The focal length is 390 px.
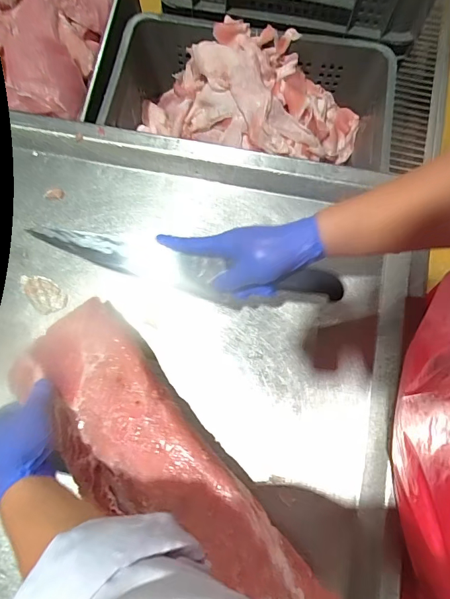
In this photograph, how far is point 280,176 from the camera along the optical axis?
0.55 meters

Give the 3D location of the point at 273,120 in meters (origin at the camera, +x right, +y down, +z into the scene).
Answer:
(0.090, -0.333, 0.733)

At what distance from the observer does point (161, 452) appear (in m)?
0.42

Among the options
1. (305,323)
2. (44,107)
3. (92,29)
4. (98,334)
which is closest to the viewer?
(98,334)

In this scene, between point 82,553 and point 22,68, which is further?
point 22,68

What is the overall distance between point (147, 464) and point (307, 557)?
22.0 cm

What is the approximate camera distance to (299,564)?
42.1 centimetres

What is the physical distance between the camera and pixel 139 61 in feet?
2.74

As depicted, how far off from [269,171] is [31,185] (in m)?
0.34

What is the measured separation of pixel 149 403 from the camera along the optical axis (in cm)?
44.2

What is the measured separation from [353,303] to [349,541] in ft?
0.94

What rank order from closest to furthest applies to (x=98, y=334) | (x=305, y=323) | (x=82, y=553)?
(x=82, y=553), (x=98, y=334), (x=305, y=323)

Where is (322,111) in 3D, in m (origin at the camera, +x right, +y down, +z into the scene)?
(0.200, -0.387, 0.809)

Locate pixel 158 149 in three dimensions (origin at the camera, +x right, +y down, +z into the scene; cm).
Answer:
(-9.4, -21.2, 55.8)

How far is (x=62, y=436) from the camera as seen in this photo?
44.1cm

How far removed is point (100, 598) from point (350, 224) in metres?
0.36

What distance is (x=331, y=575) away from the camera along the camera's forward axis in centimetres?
44.8

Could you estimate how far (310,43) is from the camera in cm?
74.7

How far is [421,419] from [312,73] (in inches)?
29.27

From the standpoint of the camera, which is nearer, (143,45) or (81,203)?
(81,203)

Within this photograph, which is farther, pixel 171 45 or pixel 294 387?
pixel 171 45

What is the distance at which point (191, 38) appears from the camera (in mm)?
772

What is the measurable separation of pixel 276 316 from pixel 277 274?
12.7 centimetres
